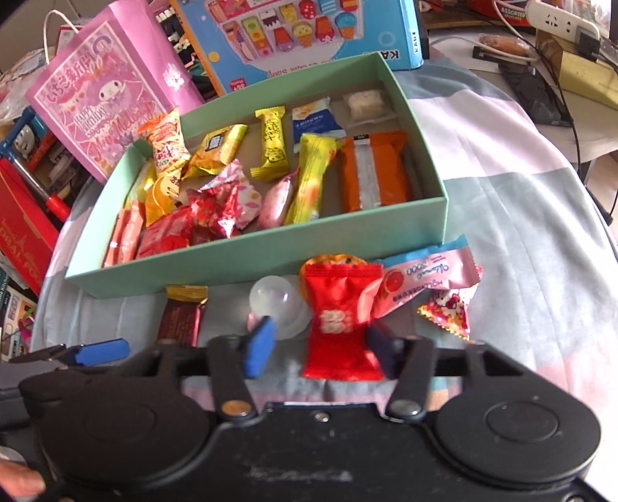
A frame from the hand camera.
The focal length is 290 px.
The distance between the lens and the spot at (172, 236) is 244 mm.
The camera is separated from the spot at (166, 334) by 212 mm.
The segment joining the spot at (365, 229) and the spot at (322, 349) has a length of 73 mm.
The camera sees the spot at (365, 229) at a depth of 164 mm.
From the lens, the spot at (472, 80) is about 272 mm away.
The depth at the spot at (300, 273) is 185 mm.
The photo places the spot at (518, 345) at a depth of 141 mm.
